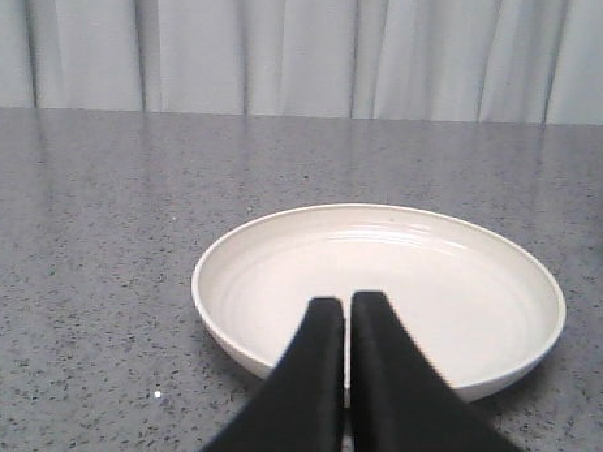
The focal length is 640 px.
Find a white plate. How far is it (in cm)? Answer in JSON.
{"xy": [476, 300], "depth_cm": 37.0}
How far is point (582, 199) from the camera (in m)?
0.55
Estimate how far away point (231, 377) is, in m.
0.31
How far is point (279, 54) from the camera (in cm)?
76.2
